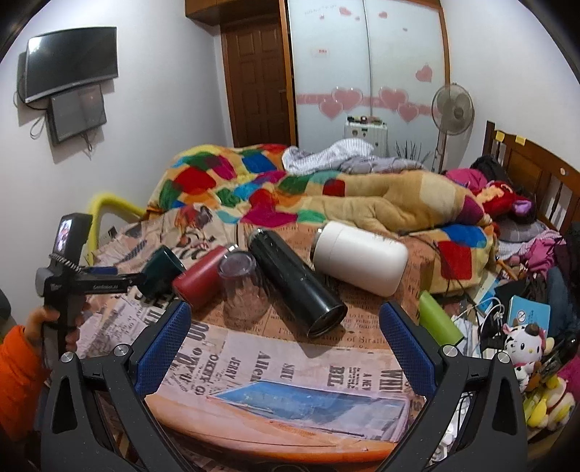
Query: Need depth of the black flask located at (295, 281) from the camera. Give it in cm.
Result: 28.9 cm or so.
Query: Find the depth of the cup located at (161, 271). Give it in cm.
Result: Its depth is about 34.2 cm.
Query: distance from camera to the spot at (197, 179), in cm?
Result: It's 80.6 cm away.
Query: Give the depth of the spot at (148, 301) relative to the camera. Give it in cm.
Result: The spot at (148, 301) sits about 35.9 cm away.
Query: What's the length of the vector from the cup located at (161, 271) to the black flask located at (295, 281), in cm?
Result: 23.1 cm or so.
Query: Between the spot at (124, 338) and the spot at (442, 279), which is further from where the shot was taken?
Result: The spot at (442, 279) is the more distant one.
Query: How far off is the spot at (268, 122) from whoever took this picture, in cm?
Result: Its depth is about 252.3 cm.
